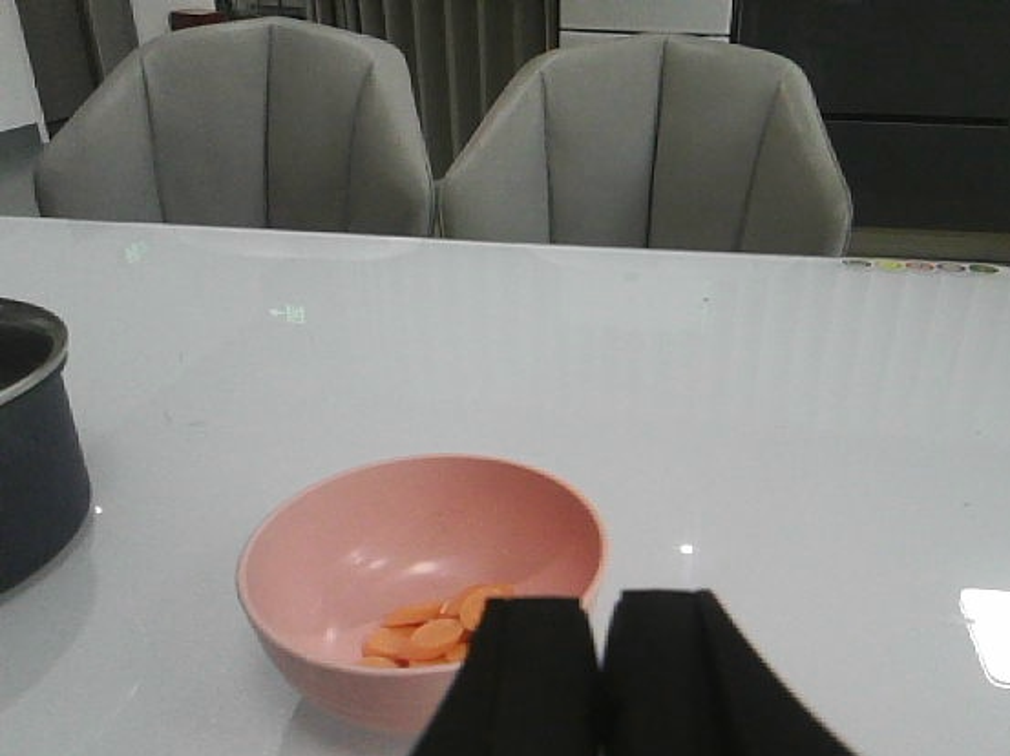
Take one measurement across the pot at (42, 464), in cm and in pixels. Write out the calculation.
Real size ≈ 12.6 cm
Edge pixels: (45, 311), (45, 563)
Size in the image = 563 − 311 = 252 px
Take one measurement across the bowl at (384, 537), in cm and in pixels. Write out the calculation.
Real size ≈ 13.2 cm
Edge pixels: (279, 667), (547, 475)
Size in the image = √((547 − 279)² + (667 − 475)²) = 330 px
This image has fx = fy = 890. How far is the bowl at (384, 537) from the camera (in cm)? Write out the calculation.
Distance = focal length × real size / size in the image = 890 × 13.2 / 330 = 35.6 cm
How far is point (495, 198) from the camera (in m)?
1.023
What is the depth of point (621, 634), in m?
0.110
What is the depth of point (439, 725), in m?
0.089
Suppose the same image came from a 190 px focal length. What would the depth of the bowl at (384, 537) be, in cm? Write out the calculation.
Distance = focal length × real size / size in the image = 190 × 13.2 / 330 = 7.6 cm
